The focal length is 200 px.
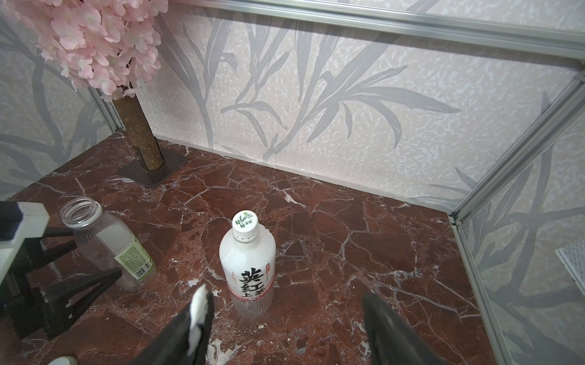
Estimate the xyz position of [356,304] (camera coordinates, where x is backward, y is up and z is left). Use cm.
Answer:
(-40.3, -22.1, -13.8)

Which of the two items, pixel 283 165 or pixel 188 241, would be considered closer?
pixel 188 241

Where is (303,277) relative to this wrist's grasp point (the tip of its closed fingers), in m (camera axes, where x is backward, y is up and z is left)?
(-0.336, -0.132, -0.036)

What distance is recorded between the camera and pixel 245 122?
24.97 inches

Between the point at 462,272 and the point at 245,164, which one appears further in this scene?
the point at 245,164

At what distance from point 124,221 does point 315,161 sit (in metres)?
0.528

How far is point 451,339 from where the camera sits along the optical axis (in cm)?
37.4

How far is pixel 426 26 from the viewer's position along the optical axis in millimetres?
367

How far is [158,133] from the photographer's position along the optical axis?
762 millimetres

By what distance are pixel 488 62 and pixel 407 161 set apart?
24.1 cm

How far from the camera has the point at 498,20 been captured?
0.356m

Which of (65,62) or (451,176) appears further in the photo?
(451,176)

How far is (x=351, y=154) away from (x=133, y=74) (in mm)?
550

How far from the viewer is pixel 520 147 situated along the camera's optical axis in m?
0.453

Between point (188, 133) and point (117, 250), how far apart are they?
0.489 meters

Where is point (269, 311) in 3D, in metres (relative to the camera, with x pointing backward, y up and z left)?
(-0.384, -0.223, 0.031)

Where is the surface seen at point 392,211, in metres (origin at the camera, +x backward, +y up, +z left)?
(-0.570, -0.072, -0.296)

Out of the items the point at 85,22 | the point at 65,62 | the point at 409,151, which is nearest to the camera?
the point at 85,22

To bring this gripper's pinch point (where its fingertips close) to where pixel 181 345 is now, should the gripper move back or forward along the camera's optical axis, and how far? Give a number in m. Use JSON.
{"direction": "back", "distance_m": 0.027}

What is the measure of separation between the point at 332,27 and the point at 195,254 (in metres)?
0.539

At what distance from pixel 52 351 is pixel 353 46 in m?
0.745

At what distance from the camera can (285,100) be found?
558 mm

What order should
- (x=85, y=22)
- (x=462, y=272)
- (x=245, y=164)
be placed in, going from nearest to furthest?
1. (x=85, y=22)
2. (x=462, y=272)
3. (x=245, y=164)

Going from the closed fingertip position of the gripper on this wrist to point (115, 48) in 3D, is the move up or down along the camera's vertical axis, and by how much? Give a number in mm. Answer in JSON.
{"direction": "up", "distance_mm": 281}

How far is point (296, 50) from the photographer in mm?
477

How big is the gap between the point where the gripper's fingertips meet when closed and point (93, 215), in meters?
0.324

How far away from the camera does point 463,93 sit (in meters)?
0.439
